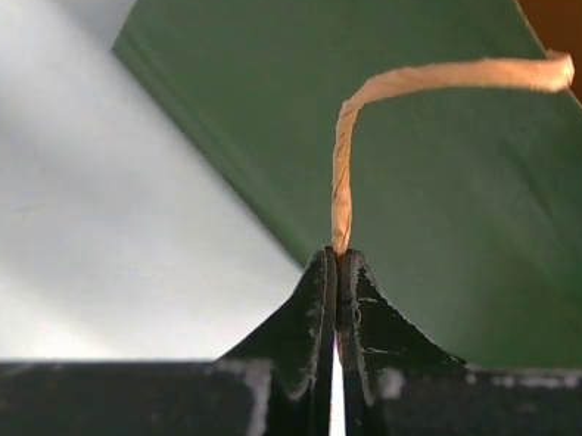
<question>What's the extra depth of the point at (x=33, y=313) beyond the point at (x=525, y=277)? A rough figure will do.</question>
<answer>13 centimetres behind.</answer>
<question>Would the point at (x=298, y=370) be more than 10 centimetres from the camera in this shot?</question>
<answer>No</answer>
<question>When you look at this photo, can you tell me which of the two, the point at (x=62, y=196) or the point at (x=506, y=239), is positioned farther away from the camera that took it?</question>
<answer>Looks like the point at (x=62, y=196).</answer>
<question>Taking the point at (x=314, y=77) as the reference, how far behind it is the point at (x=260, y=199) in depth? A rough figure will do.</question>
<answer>By about 13 centimetres.</answer>
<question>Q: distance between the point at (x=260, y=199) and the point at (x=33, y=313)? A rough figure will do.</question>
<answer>That's roughly 13 centimetres.</answer>
